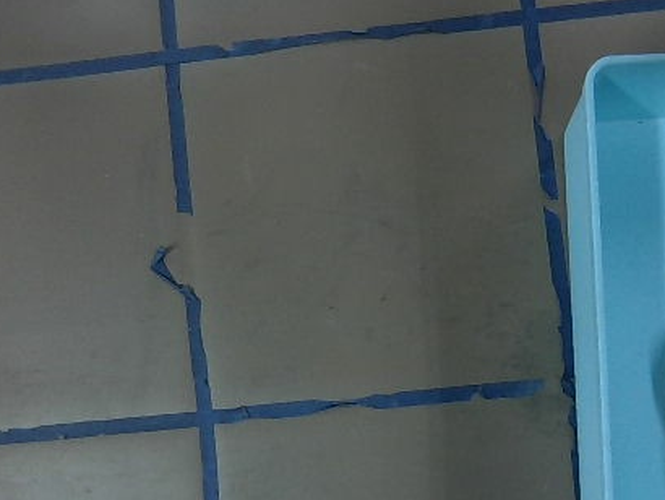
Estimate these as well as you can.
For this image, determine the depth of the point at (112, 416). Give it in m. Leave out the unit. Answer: 0.501
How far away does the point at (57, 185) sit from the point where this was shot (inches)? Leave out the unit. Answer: 20.2
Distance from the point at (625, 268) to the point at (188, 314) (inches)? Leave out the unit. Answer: 11.1
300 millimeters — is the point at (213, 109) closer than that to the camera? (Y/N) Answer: N
